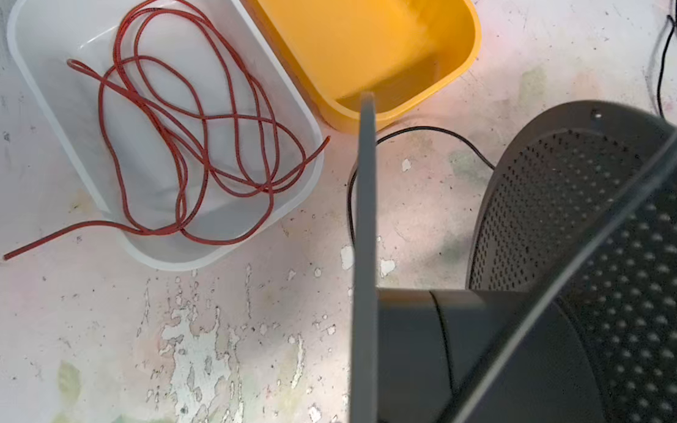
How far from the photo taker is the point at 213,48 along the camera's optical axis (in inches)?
15.53

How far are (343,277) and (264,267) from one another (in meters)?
0.07

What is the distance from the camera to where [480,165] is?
0.41 metres

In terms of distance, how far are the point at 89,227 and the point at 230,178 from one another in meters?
0.12

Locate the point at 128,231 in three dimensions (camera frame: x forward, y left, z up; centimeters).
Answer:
(30.1, 14.9, -1.3)

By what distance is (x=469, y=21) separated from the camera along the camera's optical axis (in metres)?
0.36

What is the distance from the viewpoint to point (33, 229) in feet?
1.16

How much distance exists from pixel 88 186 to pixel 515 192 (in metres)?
0.28

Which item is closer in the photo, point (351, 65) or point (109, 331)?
point (109, 331)

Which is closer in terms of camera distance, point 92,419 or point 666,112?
point 92,419

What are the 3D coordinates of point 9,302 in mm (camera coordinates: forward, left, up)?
(340, 261, -67)

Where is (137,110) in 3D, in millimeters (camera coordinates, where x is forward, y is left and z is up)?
(376, 179, 85)

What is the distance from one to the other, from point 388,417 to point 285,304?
267mm

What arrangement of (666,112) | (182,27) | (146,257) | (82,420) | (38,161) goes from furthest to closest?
(666,112)
(182,27)
(38,161)
(82,420)
(146,257)

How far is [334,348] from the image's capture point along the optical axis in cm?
35.9

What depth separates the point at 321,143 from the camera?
32.2 centimetres

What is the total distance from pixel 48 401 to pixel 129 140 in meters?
0.20

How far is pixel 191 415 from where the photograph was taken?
339 millimetres

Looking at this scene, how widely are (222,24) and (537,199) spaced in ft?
1.11

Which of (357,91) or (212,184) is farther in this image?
(357,91)

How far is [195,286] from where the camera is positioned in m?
0.36

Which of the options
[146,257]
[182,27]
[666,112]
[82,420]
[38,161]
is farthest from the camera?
[666,112]

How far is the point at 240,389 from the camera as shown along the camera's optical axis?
346mm
